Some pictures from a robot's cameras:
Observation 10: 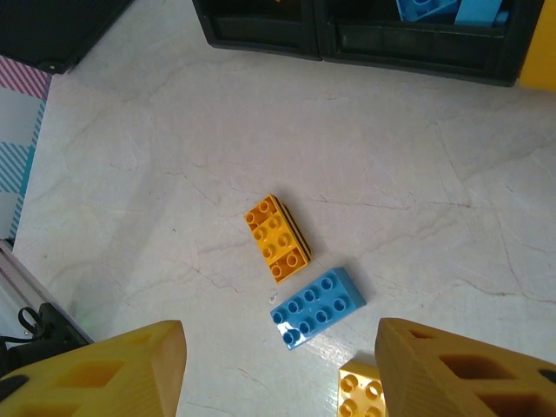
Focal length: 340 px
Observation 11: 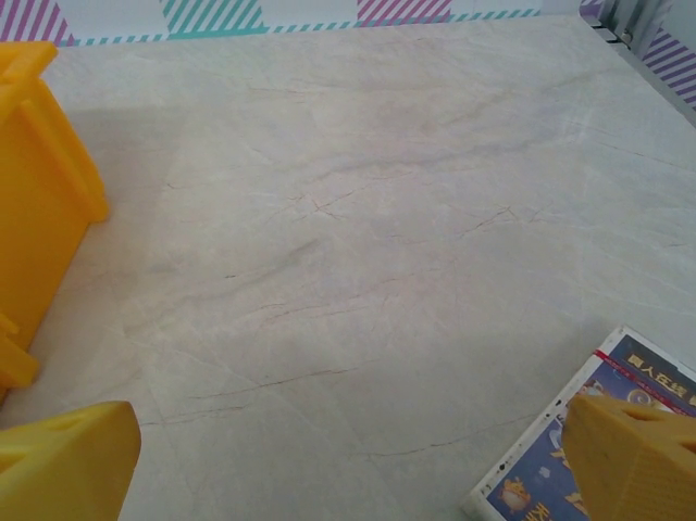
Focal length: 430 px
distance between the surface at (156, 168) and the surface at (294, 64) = 0.144 meters
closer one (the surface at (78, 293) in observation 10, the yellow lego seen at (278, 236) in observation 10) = the yellow lego seen at (278, 236) in observation 10
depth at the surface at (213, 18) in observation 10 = 0.284 meters
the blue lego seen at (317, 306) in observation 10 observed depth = 0.239 meters
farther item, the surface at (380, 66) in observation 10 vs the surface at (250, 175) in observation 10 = the surface at (250, 175) in observation 10
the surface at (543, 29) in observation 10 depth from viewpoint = 0.153 meters
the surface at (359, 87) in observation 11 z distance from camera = 0.303 meters
